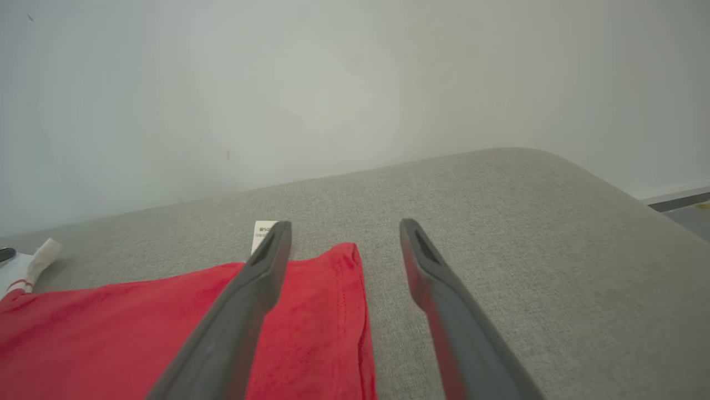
Which is closer to where the photo was taken from, the spot at (527, 242) or the pale blank wall at (333, 84)? Use a full sentence.
Between the spot at (527, 242) and the pale blank wall at (333, 84), the one more in the foreground is the spot at (527, 242).
how much further back is the spot at (476, 89) compared to the spot at (495, 236)
(Unit: centimeters) Use a full sentence.
In this image, the spot at (476, 89) is behind the spot at (495, 236) by roughly 22.8 centimeters.
Please tell me the depth of the spot at (544, 204) as seen from the camera. (Unit: centimeters) Use a full sentence.
The estimated depth of the spot at (544, 204) from the camera is 24.6 centimeters.
Tell me the distance between the camera and the spot at (554, 288). (Unit: centimeters) Use a full sentence.
Seen from the camera, the spot at (554, 288) lies at a depth of 17.2 centimeters.
What is the distance between the camera and the spot at (273, 121)? (Unit: centimeters) Use a full sentence.
The z-distance from the camera to the spot at (273, 121) is 43.7 centimeters.
How far into the scene is the spot at (193, 340), counting from the camera? (Unit: centimeters) Use a full sentence.
The spot at (193, 340) lies at roughly 6.2 centimeters from the camera.
